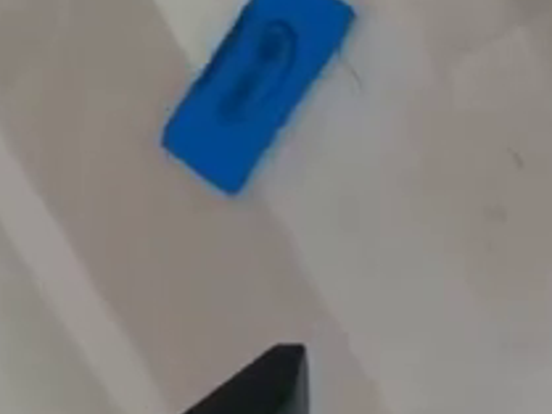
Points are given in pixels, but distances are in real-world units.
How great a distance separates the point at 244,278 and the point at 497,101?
6.9 cm

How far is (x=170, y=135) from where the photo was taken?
191mm

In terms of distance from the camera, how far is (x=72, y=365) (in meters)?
0.211

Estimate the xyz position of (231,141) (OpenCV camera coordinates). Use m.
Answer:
(-0.009, -0.014, 0.187)

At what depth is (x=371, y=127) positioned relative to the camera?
18.5 centimetres

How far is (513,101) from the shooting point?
17.7 centimetres

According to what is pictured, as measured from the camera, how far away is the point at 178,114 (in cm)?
19.0

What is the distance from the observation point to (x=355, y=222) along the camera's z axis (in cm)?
18.9

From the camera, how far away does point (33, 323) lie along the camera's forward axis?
0.211 metres

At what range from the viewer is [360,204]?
18.8 centimetres

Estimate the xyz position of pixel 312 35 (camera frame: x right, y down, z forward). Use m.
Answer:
(0.008, -0.035, 0.179)

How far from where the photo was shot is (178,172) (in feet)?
0.647

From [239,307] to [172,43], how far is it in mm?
61

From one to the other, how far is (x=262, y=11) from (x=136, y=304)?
7.4 cm

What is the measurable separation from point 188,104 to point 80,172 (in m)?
0.033

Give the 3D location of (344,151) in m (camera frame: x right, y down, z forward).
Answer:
(0.016, -0.012, 0.187)

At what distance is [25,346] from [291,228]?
7.3cm

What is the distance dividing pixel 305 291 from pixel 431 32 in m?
0.064
